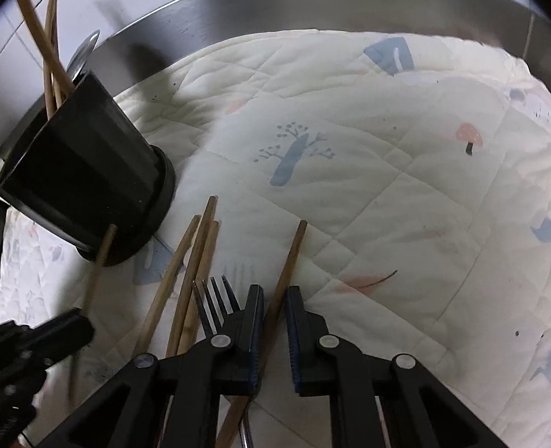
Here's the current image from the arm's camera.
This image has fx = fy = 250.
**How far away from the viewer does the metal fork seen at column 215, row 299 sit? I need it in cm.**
Roughly 13.2 centimetres.

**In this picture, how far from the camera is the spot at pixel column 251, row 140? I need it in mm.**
Roughly 181 millimetres.

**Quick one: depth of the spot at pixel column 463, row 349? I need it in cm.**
Roughly 8.8 centimetres.

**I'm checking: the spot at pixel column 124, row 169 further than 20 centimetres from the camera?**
No.

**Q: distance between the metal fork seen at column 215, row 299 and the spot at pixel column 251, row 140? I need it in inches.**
Roughly 4.6 inches.

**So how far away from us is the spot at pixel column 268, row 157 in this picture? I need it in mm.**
Roughly 170 millimetres.

